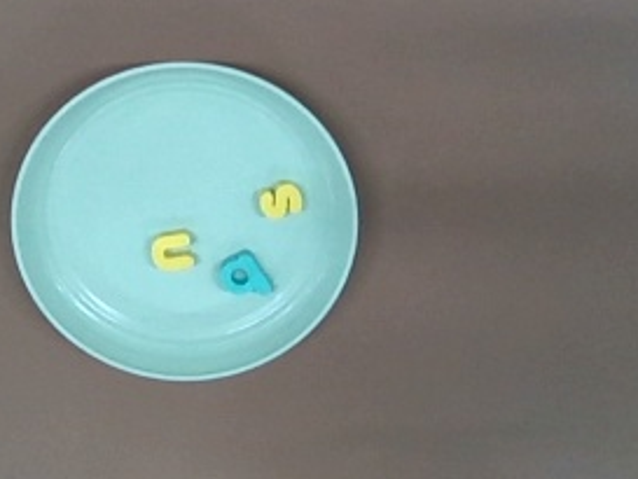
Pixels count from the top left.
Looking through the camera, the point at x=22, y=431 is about 58.8cm away.
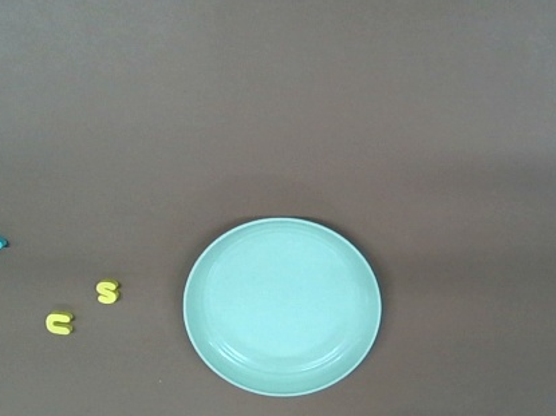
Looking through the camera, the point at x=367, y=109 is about 48.6cm away.
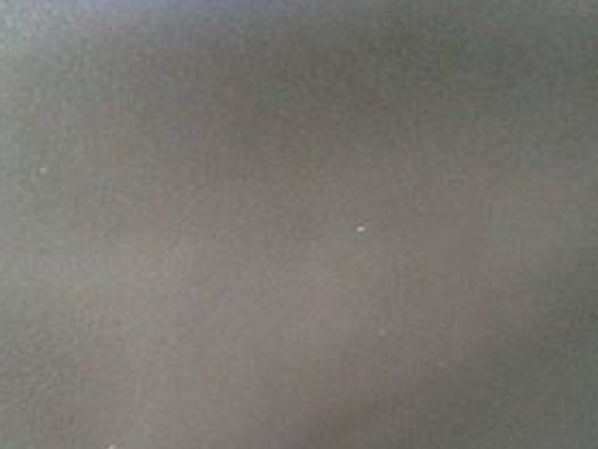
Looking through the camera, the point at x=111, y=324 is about 13.8cm away.
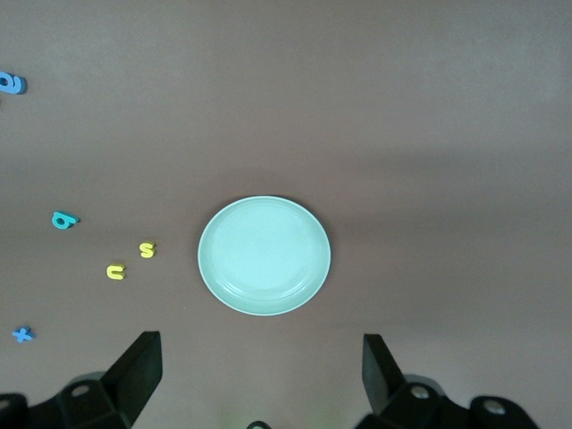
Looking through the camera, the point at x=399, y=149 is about 49.8cm away.
